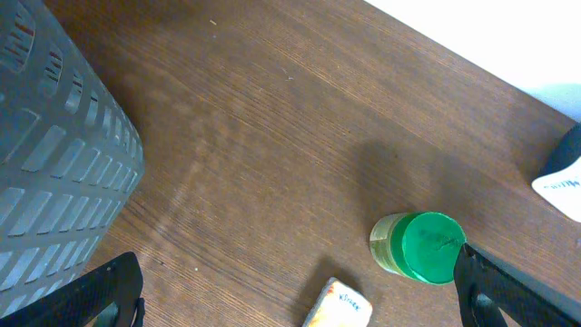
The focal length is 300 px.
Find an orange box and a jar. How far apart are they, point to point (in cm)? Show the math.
Orange box: at (338, 307), depth ~ 30.5 cm
Jar: at (419, 245), depth ~ 27.1 cm
Offset across the image ~ 10.2 cm
Depth offset = 30.5 - 27.1 = 3.4 cm
Distance = sqrt(offset across the image**2 + depth offset**2) = sqrt(10.2**2 + 3.4**2) = 10.8 cm
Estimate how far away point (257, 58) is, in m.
0.388
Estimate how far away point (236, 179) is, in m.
0.350
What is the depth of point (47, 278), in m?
0.227
